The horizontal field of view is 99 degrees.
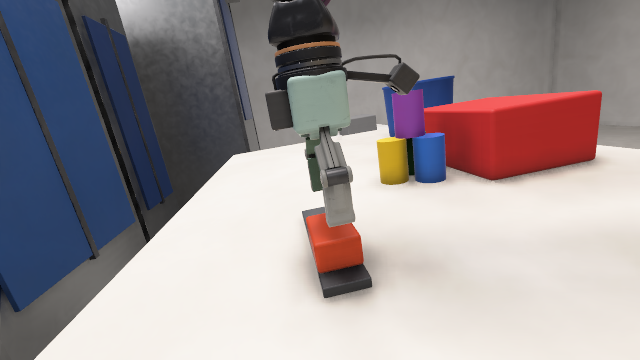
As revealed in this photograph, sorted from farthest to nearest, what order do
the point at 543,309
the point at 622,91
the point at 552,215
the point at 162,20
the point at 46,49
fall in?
the point at 622,91, the point at 162,20, the point at 46,49, the point at 552,215, the point at 543,309

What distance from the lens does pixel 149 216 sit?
1618mm

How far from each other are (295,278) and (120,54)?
1912mm

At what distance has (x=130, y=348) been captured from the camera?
9.71 inches

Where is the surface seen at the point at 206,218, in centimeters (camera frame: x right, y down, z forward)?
(-22.6, 7.7, 55.1)

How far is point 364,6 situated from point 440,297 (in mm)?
5108

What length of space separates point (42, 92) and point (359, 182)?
1.21m

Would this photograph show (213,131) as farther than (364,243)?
Yes

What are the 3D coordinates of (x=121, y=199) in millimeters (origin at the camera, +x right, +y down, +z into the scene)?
(-970, 95, 1354)

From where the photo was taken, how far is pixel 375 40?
4573 mm

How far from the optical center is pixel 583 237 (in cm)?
30.1

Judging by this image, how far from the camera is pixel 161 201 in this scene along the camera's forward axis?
177.4cm

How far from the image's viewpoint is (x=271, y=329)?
0.24m

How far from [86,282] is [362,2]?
4.90 m

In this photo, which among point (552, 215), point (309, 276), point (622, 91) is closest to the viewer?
point (309, 276)

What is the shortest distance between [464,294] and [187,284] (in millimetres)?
301

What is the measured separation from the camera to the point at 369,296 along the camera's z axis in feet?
0.86

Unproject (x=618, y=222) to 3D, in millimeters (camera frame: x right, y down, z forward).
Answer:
(342, 49, 318)

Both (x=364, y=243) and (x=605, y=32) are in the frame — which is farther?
(x=605, y=32)

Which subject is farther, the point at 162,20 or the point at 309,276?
the point at 162,20

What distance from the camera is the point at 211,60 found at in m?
2.17

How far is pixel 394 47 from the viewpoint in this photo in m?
4.65

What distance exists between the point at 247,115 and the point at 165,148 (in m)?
0.77
